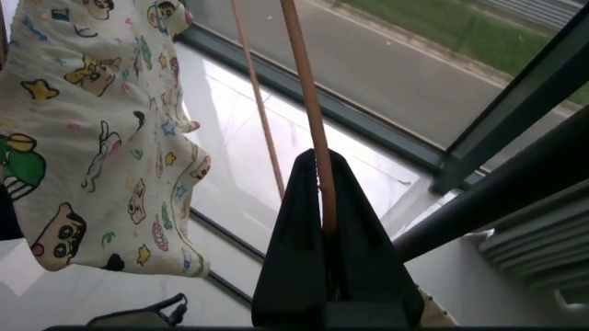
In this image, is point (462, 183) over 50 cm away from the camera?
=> yes
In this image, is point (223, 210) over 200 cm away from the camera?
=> no
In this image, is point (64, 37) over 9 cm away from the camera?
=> yes
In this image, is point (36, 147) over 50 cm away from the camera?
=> no
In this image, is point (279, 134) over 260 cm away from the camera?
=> no
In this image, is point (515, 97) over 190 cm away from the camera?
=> no
